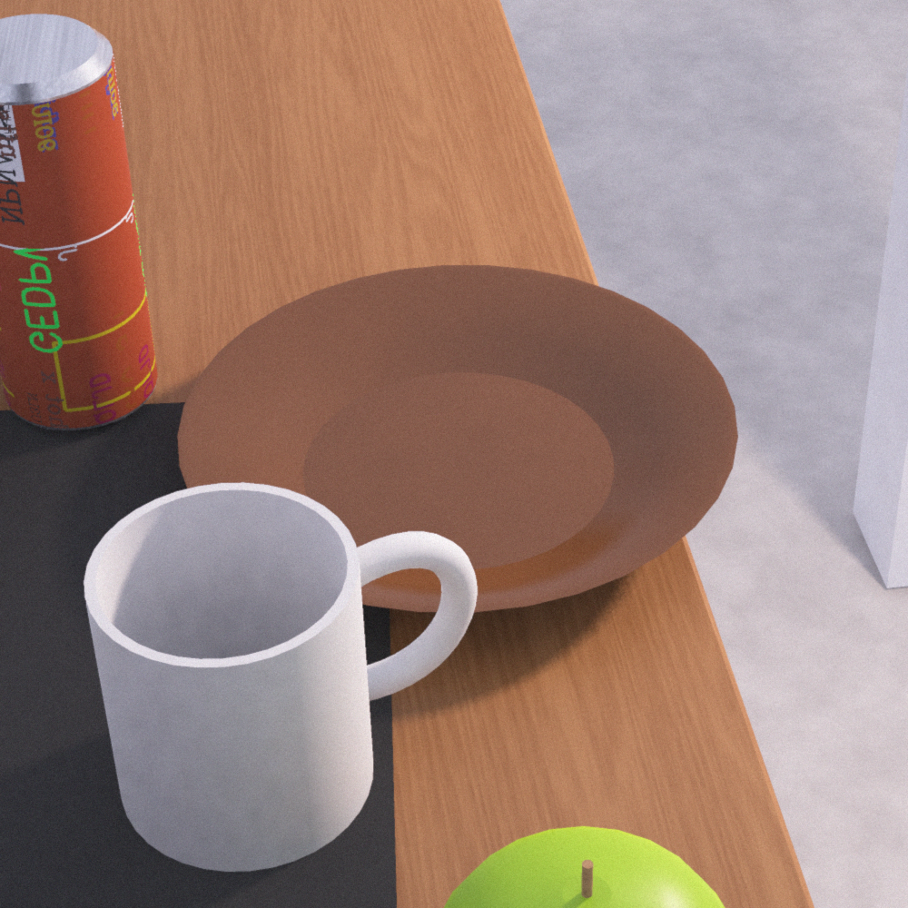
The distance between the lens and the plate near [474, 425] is 72 cm.
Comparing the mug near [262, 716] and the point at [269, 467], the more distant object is the point at [269, 467].
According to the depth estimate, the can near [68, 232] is 68 cm from the camera.
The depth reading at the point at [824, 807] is 178 cm.
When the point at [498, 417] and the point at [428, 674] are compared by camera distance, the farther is the point at [498, 417].
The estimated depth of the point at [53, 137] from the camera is 65 cm.
